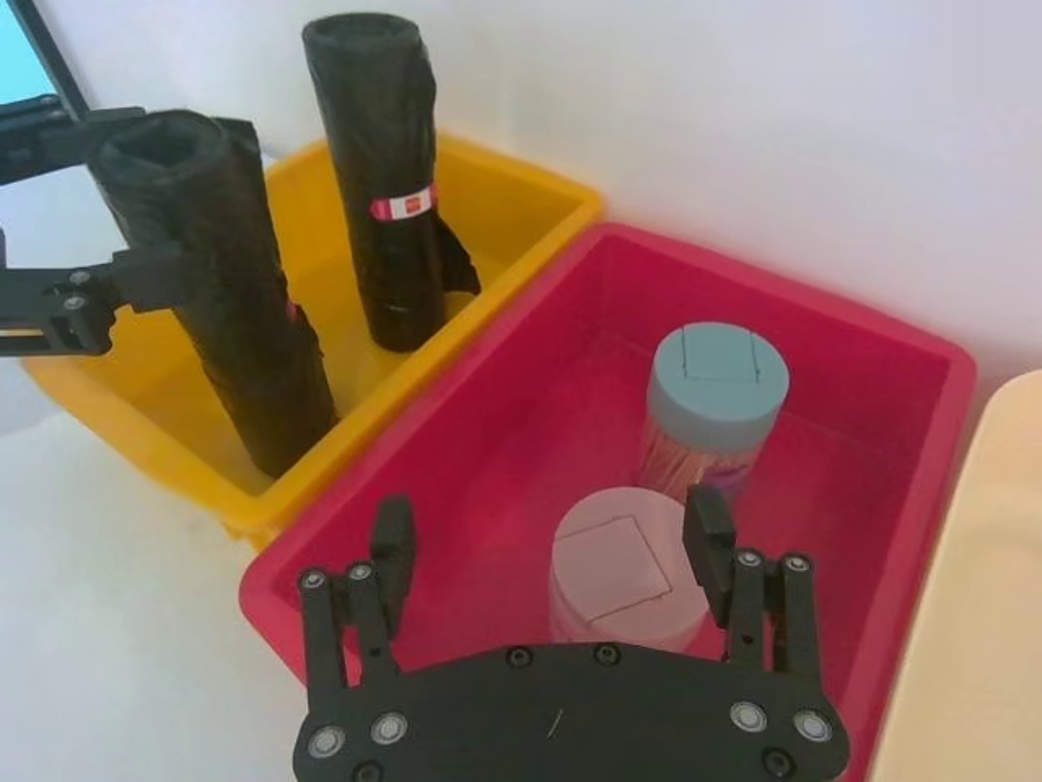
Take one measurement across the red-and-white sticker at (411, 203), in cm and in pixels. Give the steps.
Real size: about 3.0 cm
Edges: (373, 214), (435, 197)
Size in pixels = sqrt((435 - 373)^2 + (214 - 197)^2) = 64 px
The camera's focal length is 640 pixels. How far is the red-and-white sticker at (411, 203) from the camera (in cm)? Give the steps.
Distance from the camera = focal length * real size / size in pixels = 640 * 3.0 / 64 = 30.0 cm
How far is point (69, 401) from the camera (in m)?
0.248
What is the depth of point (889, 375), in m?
0.273
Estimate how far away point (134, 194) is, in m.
0.183
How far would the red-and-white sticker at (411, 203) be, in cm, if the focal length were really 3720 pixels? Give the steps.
Distance from the camera = focal length * real size / size in pixels = 3720 * 3.0 / 64 = 174.4 cm
